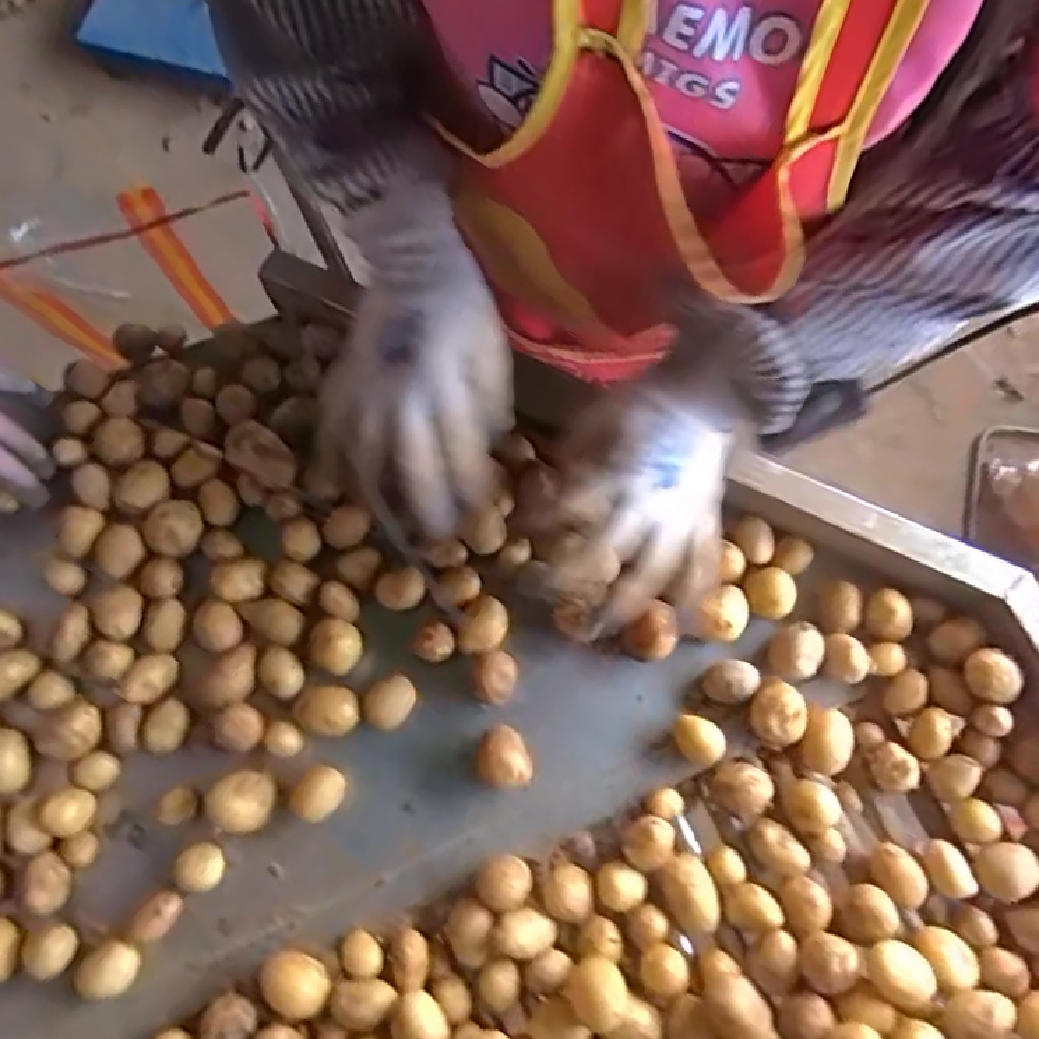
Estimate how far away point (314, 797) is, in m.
0.489
